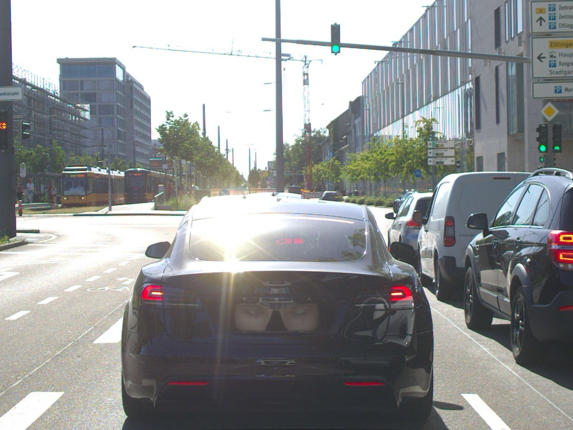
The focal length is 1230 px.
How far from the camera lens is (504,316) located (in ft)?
43.0

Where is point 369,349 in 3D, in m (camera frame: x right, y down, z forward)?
(0.48, 0.77, 7.05)

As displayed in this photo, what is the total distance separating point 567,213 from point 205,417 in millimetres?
4085

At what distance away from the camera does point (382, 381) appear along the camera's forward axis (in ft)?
23.5

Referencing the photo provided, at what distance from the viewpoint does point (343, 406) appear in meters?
7.10

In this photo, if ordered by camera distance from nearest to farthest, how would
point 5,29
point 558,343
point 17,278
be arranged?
1. point 558,343
2. point 17,278
3. point 5,29

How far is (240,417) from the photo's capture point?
720 centimetres

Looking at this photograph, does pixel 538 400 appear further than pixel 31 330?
No

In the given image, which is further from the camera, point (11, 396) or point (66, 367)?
point (66, 367)

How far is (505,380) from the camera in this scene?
10043 mm

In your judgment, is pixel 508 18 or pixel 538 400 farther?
pixel 508 18

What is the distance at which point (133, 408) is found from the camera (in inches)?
301

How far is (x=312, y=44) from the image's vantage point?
3477cm

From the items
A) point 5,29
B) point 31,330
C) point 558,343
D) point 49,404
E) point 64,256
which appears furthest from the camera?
point 5,29

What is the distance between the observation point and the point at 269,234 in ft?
25.7

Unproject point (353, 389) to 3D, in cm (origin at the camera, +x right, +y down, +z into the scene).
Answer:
(38, 97, 685)

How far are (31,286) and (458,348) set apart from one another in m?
8.69

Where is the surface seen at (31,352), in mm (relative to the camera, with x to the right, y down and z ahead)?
(-2362, 1261, 11403)

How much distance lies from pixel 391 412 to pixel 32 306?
9.13 m

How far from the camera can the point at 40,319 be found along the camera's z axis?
1422cm

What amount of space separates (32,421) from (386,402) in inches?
99.0

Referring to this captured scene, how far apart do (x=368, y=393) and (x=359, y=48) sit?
28.5 metres

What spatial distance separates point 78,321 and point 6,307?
179cm
